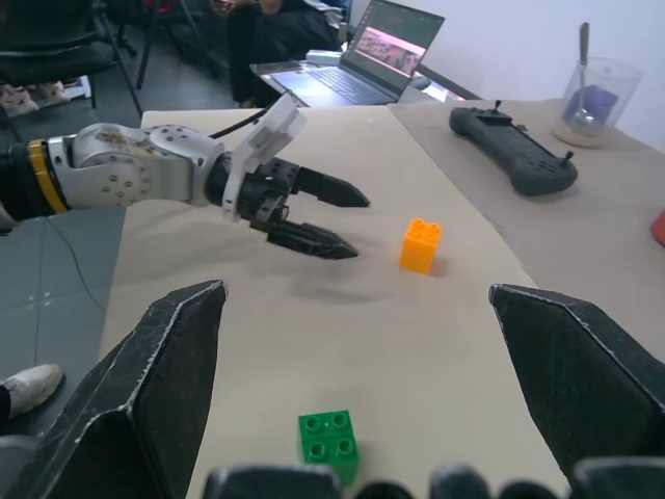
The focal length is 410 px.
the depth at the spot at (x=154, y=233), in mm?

Roughly 403 mm.

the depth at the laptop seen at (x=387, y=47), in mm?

Roughly 1175 mm.

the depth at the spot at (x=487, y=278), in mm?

Roughly 394 mm.

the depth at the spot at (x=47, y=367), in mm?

Roughly 1050 mm.

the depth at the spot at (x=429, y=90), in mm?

Roughly 1220 mm.

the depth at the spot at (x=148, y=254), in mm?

Roughly 384 mm.

